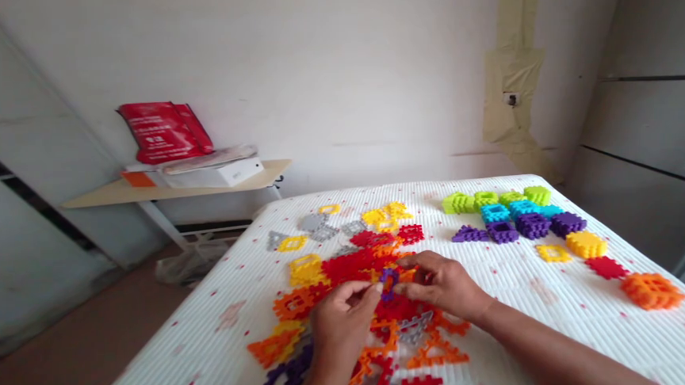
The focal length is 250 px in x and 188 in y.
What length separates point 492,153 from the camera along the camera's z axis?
1284mm

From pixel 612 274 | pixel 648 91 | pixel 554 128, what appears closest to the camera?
pixel 612 274

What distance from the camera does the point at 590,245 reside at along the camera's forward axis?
34.2 centimetres

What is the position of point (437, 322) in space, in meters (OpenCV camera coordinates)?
(0.132, 0.245, 0.353)

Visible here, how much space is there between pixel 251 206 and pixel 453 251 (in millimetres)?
1602

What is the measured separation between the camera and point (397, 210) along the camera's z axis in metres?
0.639

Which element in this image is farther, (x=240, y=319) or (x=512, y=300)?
(x=240, y=319)

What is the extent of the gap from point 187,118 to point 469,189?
1.407 m

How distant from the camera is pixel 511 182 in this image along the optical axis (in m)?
0.641

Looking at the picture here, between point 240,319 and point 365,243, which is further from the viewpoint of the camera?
point 365,243

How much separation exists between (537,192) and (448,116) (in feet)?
3.069

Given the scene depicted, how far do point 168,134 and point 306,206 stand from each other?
1014mm

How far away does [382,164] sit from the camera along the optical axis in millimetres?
1539

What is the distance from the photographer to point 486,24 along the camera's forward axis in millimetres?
891

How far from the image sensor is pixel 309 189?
171.5 cm

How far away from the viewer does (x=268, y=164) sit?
4.979 feet

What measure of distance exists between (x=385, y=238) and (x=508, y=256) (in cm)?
25.4

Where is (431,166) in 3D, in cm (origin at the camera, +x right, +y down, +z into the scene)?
(52.6, -20.6, 145.2)

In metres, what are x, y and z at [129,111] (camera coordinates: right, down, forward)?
(-0.863, -0.471, 1.384)

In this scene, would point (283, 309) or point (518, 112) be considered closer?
point (283, 309)

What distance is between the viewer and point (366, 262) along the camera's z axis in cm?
49.4

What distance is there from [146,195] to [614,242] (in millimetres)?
1868

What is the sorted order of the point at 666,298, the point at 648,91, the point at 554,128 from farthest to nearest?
the point at 554,128, the point at 648,91, the point at 666,298
